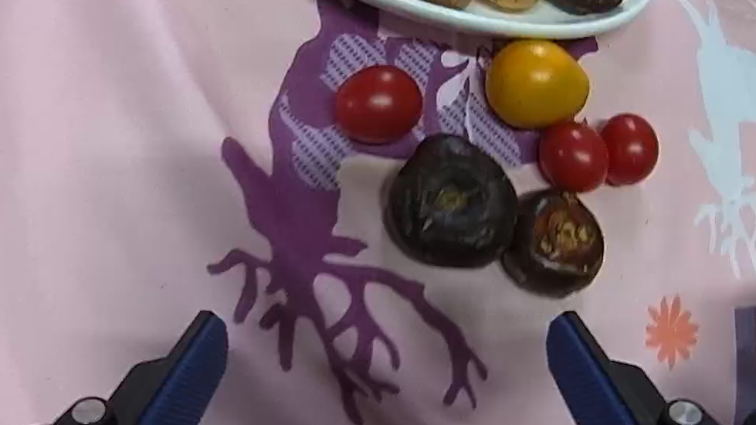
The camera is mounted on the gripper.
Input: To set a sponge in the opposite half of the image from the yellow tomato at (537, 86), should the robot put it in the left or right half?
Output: left
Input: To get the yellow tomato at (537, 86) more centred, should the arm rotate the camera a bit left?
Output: no
